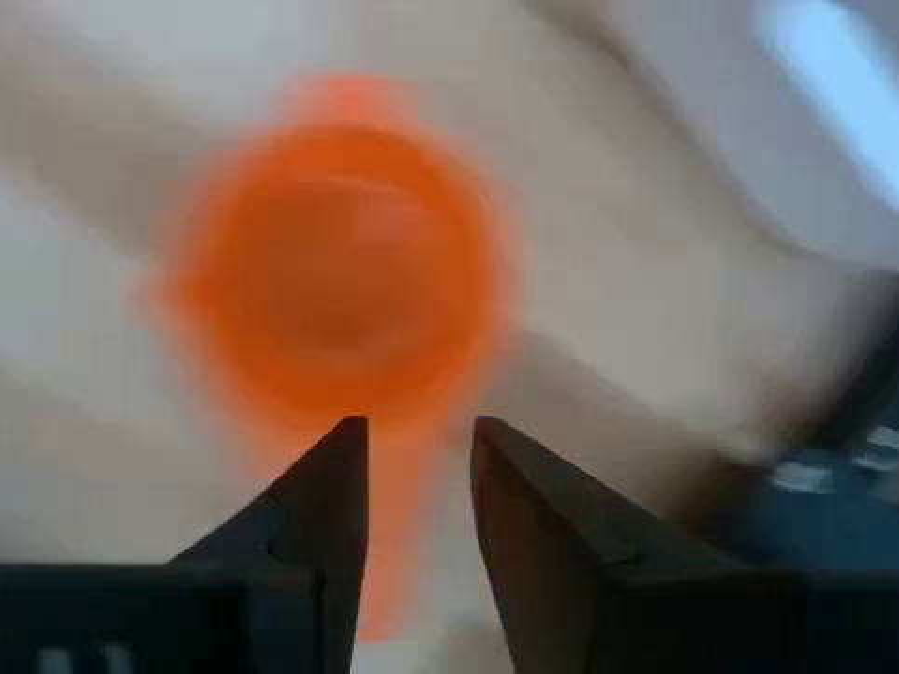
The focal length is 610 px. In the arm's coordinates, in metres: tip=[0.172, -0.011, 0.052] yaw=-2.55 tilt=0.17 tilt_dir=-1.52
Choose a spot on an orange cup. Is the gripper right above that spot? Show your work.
Orange cup: pixel (339, 281)
Where the gripper would land: (379, 353)
Error right in the image ~ -0.012 m
Error up in the image ~ 0.021 m
Image right, in the arm's axes = (cos(yaw), sin(yaw)) = (cos(-2.55), sin(-2.55)) = (-0.830, -0.558)
Image up, in the arm's axes = (-sin(yaw), cos(yaw)) = (0.558, -0.830)
Move = error right * image right + error up * image up = -0.012 * (-0.830, -0.558) + 0.021 * (0.558, -0.830) = (0.022, -0.011) m
New position = tip + move = (0.172, -0.011) + (0.022, -0.011) = (0.194, -0.022) m
Length of the move = sqrt(0.022**2 + (-0.011)**2) = 0.025 m
Lined up (within 0.02 m)? 0.025 >= 0.02, so no
